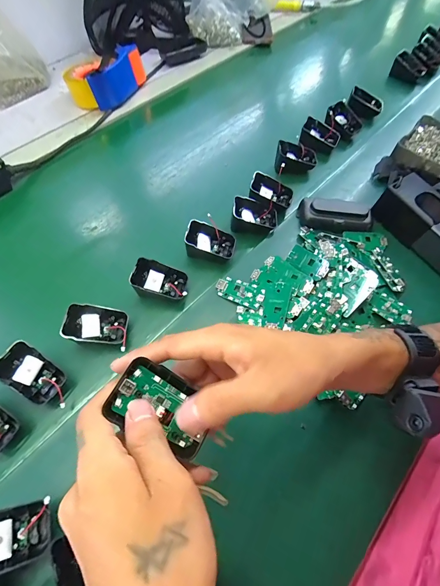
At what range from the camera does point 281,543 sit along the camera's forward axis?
11.49 inches

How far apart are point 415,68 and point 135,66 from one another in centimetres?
62.0

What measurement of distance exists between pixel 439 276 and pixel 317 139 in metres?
0.310

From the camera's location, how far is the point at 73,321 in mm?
355

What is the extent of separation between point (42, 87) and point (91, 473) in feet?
2.586

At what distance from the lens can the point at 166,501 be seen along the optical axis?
152 millimetres

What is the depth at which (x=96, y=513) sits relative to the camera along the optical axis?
14.8 cm

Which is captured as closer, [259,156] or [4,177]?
[4,177]

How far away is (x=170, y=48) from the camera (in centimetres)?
71.0

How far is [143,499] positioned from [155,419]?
0.153ft

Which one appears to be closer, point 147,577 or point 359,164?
point 147,577

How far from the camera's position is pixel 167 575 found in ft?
0.446

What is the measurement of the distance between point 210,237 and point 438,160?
433 mm

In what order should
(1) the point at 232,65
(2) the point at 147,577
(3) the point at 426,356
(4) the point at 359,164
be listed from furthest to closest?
(1) the point at 232,65 → (4) the point at 359,164 → (3) the point at 426,356 → (2) the point at 147,577

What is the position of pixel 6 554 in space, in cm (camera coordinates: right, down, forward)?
(-17.9, 22.0, 25.8)

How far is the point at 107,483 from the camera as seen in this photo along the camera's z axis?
15.3 cm

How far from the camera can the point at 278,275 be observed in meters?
0.404

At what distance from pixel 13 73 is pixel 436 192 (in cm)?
79.0

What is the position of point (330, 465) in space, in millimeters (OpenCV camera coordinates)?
(115, 179, 319)

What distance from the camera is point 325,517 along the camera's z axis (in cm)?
30.1

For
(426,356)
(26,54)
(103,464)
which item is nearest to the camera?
(103,464)

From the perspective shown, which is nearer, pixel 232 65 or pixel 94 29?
pixel 94 29

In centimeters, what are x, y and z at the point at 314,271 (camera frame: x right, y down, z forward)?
(12.3, -2.8, 39.7)
